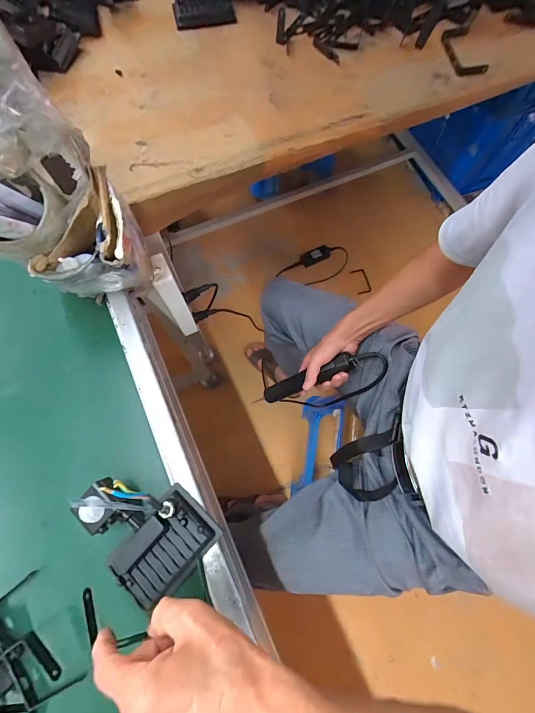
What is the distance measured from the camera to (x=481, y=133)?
1212mm

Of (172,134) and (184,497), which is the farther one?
(172,134)

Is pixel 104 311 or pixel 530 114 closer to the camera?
pixel 104 311

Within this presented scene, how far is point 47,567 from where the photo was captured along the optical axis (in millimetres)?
371

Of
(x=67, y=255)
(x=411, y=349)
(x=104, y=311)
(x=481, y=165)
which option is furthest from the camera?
(x=481, y=165)

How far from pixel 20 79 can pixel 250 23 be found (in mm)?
569

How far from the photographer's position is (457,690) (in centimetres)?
86.9

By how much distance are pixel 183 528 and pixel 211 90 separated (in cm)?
63.5

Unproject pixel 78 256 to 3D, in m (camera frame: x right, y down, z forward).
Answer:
(-0.209, -0.111, 0.363)

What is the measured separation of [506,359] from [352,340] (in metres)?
0.332

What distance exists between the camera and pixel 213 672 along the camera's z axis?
0.231 metres

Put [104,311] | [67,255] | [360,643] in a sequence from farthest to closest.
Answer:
[360,643] > [104,311] > [67,255]

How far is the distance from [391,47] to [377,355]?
0.572m

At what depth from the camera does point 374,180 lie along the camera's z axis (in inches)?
56.06

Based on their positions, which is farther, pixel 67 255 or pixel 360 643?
pixel 360 643

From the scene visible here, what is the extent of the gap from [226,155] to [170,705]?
60.9 cm

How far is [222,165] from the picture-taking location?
0.494 m

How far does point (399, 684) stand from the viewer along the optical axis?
0.884 metres

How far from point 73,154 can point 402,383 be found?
512mm

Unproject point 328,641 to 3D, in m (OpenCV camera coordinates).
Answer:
(0.176, 0.828, 0.951)

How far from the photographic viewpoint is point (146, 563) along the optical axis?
1.095 ft

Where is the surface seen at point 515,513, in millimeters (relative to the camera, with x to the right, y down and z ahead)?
(203, 128, 268)

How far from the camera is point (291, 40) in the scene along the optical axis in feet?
1.990
